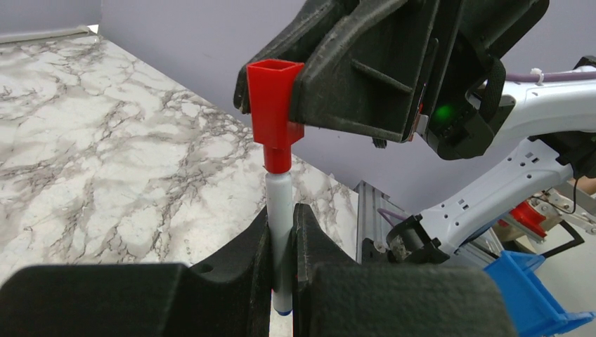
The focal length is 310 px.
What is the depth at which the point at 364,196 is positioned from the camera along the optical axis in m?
0.75

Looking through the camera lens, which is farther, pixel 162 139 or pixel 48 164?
pixel 162 139

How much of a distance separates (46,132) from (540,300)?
0.91 meters

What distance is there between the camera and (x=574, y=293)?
188.9 centimetres

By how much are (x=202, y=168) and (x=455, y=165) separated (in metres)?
0.58

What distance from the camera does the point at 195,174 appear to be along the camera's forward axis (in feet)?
1.69

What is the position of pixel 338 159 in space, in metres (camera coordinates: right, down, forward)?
(0.096, -0.032, 0.782)

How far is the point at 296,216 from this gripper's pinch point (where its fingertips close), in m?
0.03

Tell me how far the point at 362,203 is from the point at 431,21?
0.62 m

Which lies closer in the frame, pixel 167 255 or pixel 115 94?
pixel 167 255

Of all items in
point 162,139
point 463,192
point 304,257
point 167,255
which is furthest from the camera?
point 162,139

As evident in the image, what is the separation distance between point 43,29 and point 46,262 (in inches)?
20.73

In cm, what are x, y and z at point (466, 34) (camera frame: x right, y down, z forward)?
(10.9, -9.1, 19.8)

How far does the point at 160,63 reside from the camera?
2.389 feet

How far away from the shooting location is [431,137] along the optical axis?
26.4cm

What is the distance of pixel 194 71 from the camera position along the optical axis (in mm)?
730

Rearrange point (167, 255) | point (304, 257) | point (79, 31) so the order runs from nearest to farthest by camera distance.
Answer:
point (304, 257), point (167, 255), point (79, 31)

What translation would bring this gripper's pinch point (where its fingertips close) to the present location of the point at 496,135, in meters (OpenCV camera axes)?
(0.192, -0.053, 0.136)

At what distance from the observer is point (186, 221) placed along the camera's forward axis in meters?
0.43

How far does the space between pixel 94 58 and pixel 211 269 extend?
2.321 ft

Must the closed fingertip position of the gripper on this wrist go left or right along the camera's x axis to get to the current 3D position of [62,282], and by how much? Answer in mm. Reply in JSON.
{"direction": "left", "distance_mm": 18}

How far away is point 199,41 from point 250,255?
0.72m

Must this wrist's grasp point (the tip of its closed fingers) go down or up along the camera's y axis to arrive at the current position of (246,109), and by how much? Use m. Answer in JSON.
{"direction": "up", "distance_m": 0.038}

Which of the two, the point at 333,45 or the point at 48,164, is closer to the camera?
the point at 333,45

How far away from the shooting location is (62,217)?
13.77 inches

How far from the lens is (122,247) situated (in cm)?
36.1

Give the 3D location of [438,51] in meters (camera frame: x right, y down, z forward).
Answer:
(0.067, -0.059, 0.146)
